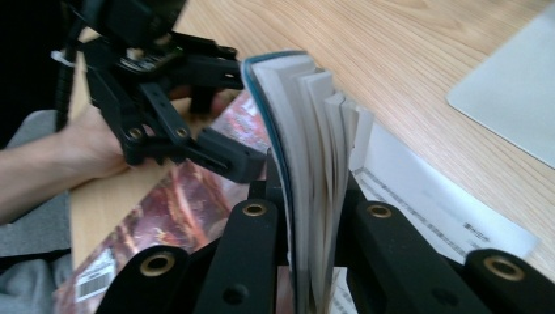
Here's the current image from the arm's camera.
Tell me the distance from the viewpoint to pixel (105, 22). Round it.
16 cm.
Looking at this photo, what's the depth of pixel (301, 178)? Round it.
7 cm.
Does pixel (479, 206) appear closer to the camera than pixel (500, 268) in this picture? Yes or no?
No.
